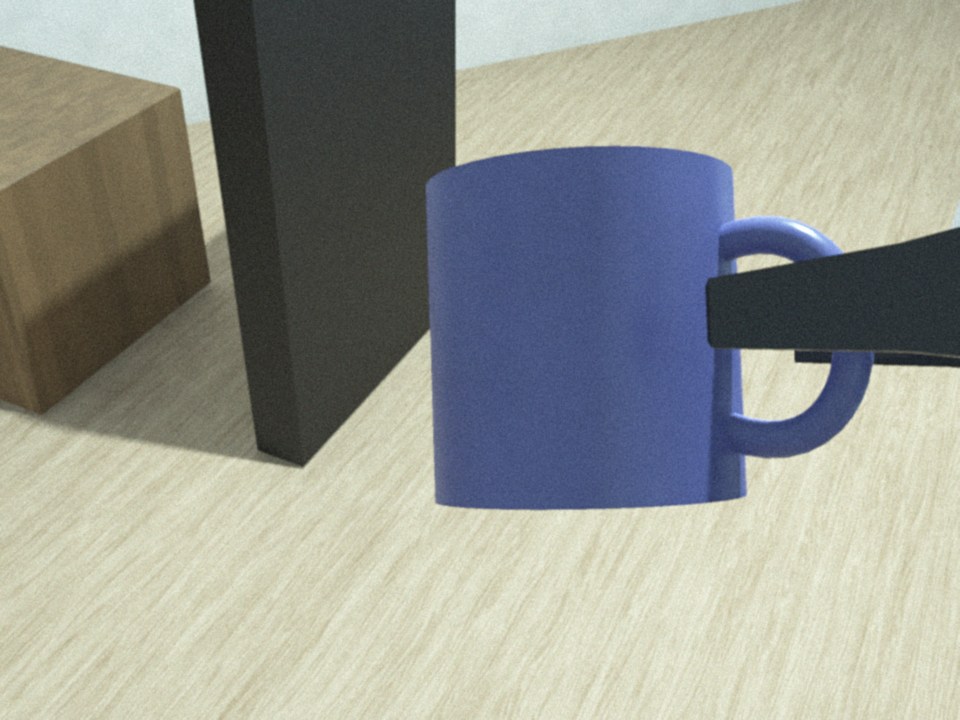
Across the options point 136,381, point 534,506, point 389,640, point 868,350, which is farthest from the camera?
point 136,381

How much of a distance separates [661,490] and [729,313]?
0.05 meters

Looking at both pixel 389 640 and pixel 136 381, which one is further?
pixel 136 381

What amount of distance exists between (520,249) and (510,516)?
3.963 feet

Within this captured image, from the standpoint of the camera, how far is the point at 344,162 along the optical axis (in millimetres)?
1394

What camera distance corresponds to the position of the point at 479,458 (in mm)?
281

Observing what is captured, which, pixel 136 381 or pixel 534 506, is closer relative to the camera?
pixel 534 506

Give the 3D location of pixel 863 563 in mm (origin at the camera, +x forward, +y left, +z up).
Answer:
(1403, -492, -261)

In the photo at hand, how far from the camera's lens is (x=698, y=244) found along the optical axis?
0.923ft

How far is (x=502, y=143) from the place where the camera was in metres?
2.35

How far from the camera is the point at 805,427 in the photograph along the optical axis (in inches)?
10.79

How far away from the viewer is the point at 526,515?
1462 mm

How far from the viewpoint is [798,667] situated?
1.27 meters

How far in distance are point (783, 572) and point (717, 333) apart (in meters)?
1.22

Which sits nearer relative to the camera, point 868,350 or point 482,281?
point 868,350

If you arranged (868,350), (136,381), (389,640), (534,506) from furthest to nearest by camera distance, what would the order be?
(136,381), (389,640), (534,506), (868,350)

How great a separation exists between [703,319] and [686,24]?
285.5cm

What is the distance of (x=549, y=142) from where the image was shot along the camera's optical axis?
92.96 inches

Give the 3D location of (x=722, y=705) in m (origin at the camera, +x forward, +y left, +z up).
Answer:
(1.229, -0.272, -0.388)

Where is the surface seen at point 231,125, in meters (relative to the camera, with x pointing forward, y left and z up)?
(1.238, 0.281, 0.265)

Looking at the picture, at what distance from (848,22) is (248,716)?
2.54 meters

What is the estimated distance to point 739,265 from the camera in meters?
1.97

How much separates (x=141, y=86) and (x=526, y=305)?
1.55 m
